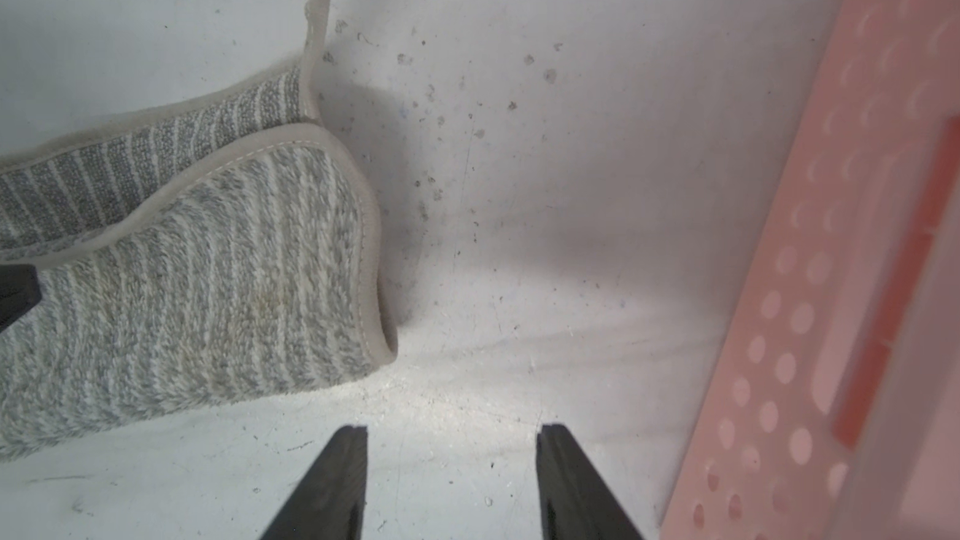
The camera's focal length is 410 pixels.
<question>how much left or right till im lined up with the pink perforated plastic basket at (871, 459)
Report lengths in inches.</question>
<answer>3.4 inches right, more or less.</answer>
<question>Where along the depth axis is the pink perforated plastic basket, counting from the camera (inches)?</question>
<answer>Somewhere near 3.4 inches.</answer>
